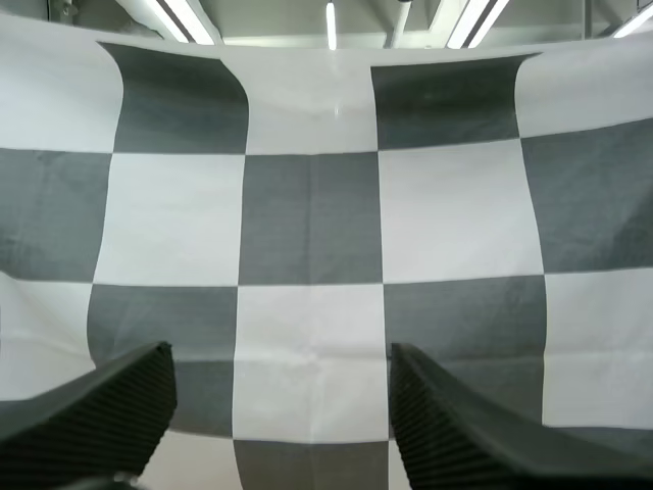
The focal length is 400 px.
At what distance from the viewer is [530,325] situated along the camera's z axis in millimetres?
387

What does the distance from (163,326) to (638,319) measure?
1.587 feet

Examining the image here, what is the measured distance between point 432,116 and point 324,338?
0.267m

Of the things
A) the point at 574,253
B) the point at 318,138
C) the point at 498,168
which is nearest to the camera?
the point at 574,253

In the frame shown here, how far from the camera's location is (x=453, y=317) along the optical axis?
39.1 centimetres

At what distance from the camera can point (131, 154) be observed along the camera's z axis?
45.3cm

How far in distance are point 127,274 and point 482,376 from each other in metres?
0.386

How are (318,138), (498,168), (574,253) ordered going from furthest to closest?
(318,138) > (498,168) > (574,253)

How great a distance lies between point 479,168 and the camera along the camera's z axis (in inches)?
16.52

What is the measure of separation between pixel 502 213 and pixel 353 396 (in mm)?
240

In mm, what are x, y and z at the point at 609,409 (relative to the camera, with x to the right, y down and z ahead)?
(281, 161, 392)

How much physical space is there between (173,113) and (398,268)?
0.316 meters

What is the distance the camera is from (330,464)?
40.1 cm

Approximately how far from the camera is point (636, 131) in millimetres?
411

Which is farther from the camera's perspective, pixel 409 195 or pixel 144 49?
pixel 144 49

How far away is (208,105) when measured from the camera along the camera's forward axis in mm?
464

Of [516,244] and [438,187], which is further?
[438,187]

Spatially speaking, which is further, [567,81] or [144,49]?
[144,49]

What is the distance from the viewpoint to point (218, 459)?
420 mm

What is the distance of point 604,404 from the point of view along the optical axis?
0.392 meters

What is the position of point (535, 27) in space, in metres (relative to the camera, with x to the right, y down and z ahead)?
(1.567, -1.688, 2.973)

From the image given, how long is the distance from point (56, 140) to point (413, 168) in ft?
1.342

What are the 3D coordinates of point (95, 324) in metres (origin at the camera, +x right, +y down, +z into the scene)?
(-0.254, 0.082, 0.427)
